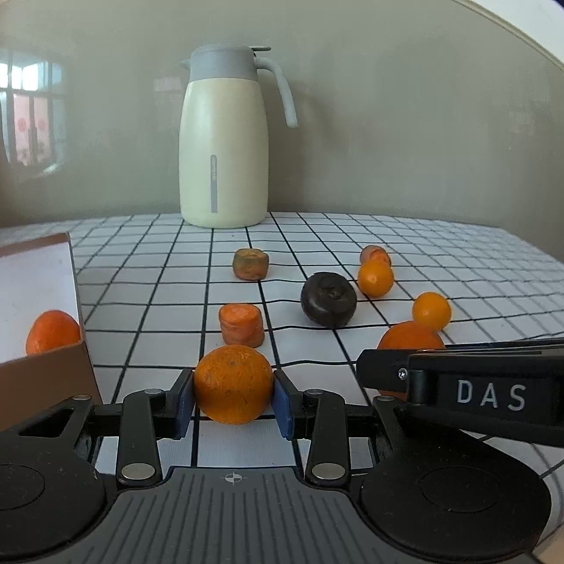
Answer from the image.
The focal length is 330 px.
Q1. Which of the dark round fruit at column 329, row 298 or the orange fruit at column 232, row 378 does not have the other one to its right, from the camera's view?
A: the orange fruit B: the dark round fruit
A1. B: the dark round fruit

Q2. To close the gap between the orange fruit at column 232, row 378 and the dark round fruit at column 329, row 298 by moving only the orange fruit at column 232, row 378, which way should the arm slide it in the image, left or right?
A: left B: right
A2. B: right

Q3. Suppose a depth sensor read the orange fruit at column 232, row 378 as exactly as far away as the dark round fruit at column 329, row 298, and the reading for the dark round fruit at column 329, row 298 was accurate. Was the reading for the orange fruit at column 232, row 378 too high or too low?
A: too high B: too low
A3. A: too high

